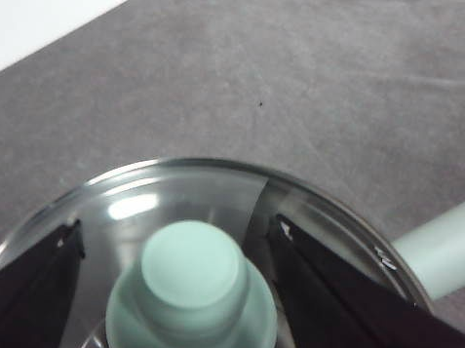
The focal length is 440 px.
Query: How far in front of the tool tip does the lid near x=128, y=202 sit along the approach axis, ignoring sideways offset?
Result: 7.1cm
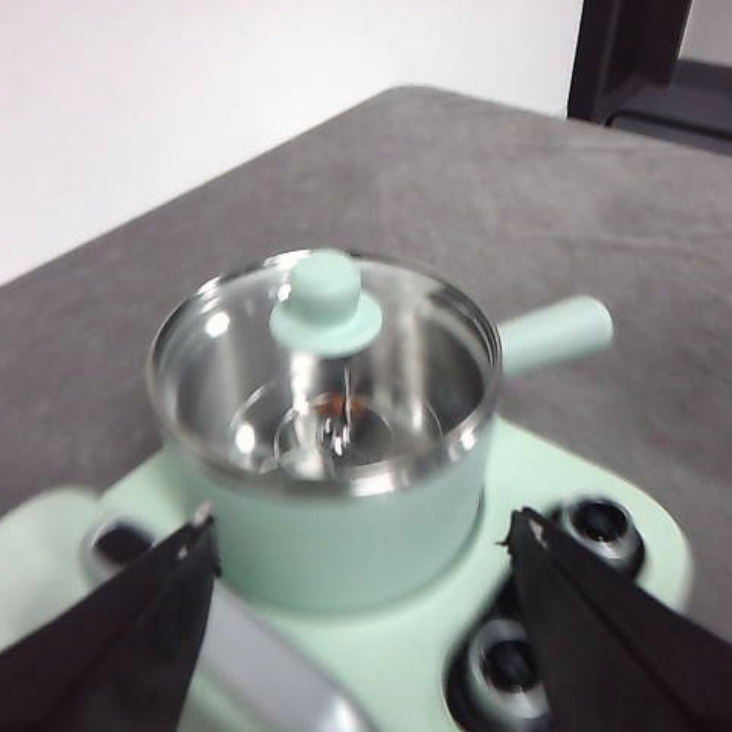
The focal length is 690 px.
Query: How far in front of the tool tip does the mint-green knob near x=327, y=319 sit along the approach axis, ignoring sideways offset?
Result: 17.4cm
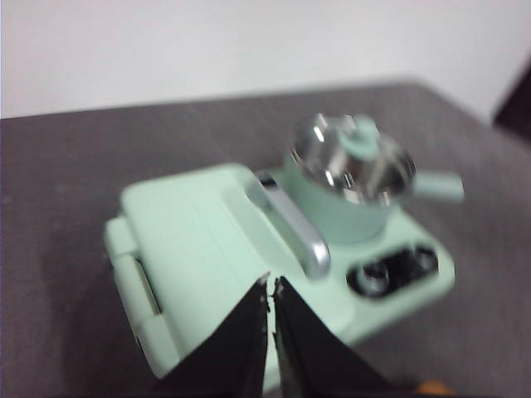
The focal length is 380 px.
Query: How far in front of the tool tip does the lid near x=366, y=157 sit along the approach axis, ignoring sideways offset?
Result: 32.1cm
